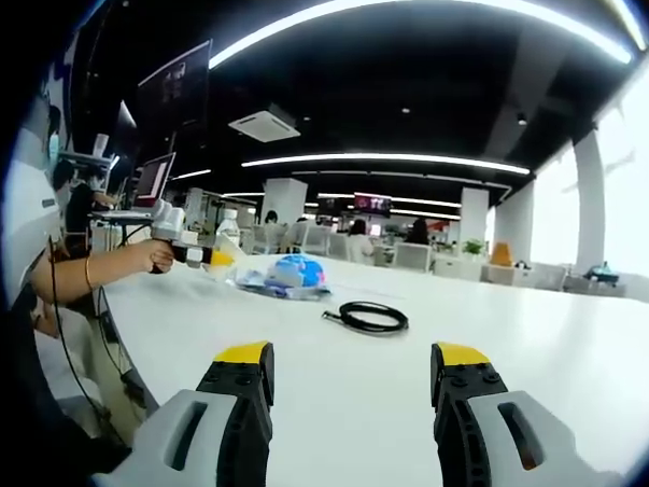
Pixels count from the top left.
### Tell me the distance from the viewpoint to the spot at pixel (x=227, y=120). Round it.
About 3.80 m.

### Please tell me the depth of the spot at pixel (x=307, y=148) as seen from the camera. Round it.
I'd say 4.92 m.

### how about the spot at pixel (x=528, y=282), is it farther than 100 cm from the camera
yep

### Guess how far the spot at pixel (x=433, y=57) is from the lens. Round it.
Somewhere near 1.82 m.

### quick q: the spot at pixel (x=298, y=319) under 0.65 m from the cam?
yep

